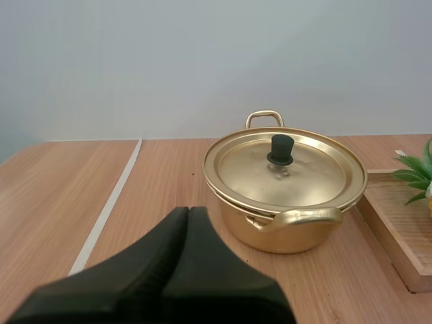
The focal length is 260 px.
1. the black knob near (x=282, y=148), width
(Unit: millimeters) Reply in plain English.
21 millimetres wide.
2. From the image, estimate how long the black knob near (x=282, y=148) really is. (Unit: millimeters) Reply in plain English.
close to 32 millimetres
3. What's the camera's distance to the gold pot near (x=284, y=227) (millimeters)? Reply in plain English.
Approximately 207 millimetres.
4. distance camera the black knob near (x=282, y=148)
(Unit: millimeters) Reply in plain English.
Depth: 272 millimetres.
